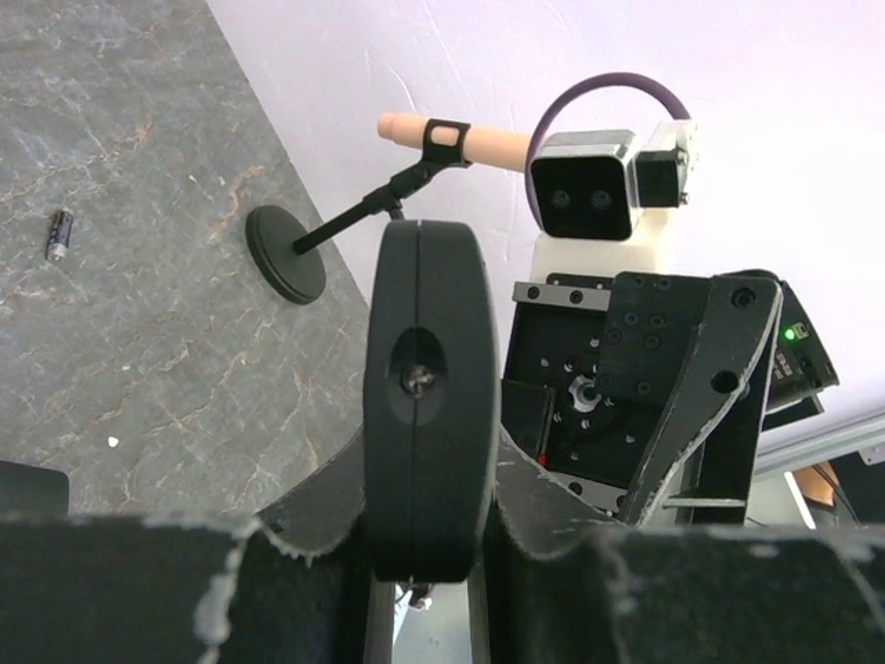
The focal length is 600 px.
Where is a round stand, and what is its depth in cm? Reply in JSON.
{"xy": [295, 273], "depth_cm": 63.2}
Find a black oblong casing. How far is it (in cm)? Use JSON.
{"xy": [429, 435], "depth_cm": 7.1}
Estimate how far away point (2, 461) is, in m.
0.301
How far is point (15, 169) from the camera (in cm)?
38.4
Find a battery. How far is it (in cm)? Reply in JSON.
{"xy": [62, 220], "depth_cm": 39.1}
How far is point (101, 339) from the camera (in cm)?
39.0
